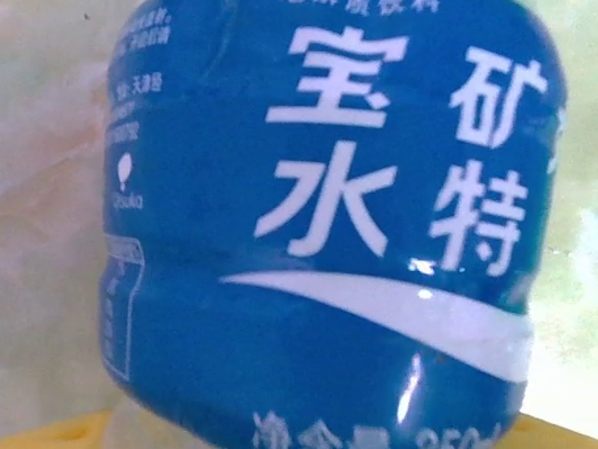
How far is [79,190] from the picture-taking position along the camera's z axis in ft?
0.347

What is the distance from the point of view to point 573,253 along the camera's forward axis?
0.399 feet

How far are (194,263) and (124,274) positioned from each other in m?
0.013

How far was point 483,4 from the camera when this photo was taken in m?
0.063

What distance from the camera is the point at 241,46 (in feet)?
0.204

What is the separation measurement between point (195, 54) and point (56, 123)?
0.056 metres

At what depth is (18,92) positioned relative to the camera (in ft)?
0.344

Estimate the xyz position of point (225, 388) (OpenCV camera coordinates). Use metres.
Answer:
(-0.009, 0.019, 0.059)

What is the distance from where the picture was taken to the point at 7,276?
0.337 ft

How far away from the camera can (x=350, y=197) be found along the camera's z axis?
2.32 inches

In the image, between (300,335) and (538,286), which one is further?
(538,286)

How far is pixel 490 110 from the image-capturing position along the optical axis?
2.44 inches

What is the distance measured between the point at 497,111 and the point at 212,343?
1.72 inches

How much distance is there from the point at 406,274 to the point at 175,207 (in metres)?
0.029

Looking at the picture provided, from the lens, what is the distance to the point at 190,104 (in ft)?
0.209

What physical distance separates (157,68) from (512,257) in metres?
0.052

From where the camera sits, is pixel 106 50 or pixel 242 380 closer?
pixel 242 380

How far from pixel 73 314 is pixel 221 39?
0.227ft

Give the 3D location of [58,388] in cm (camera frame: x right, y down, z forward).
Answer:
(-5.0, 3.4, 10.3)

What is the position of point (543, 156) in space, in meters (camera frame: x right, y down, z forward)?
(0.032, -0.009, 0.068)

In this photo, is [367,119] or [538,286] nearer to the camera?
[367,119]
